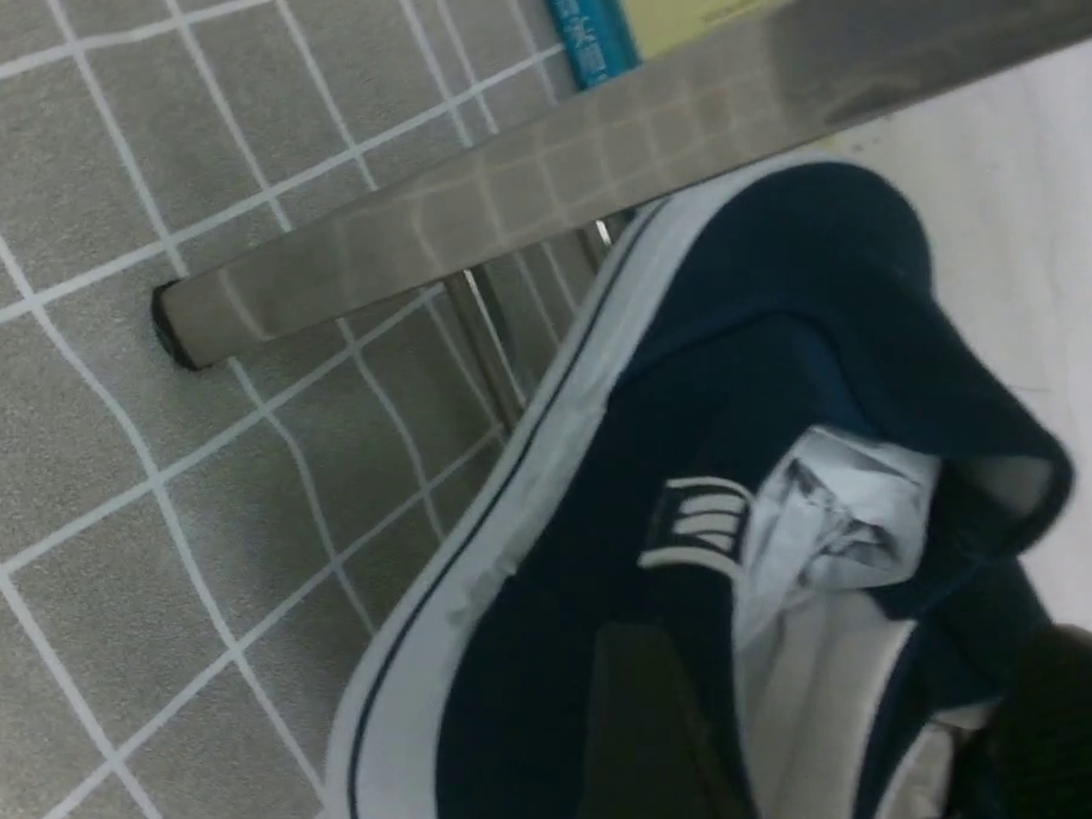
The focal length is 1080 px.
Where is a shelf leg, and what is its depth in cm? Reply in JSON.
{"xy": [498, 226], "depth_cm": 18.9}
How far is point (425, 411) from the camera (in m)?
0.322
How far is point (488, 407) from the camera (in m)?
0.345
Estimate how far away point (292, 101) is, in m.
0.304
